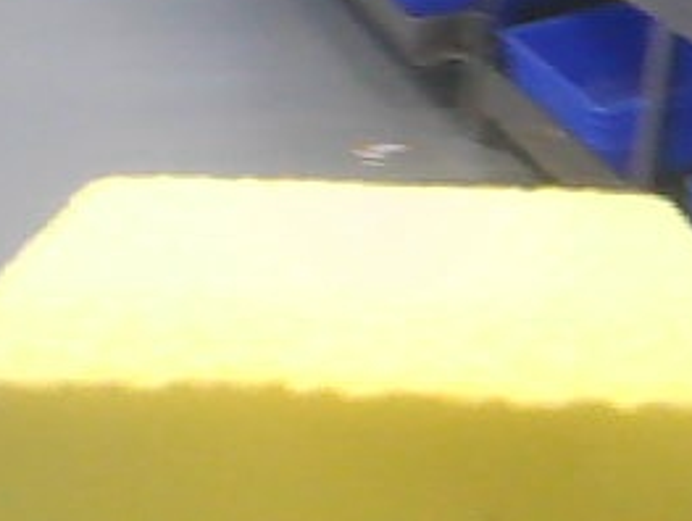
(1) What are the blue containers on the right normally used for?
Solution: They are normally used for storing and sorting items.
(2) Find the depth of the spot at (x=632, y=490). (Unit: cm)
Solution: 7.4 cm
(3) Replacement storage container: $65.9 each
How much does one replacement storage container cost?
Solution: One replacement storage container costs $65.9.
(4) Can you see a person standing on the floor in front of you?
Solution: No, there is no person in view.
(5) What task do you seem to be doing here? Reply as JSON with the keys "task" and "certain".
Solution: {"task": "moving or handling a large yellow object near shelving", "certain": false}
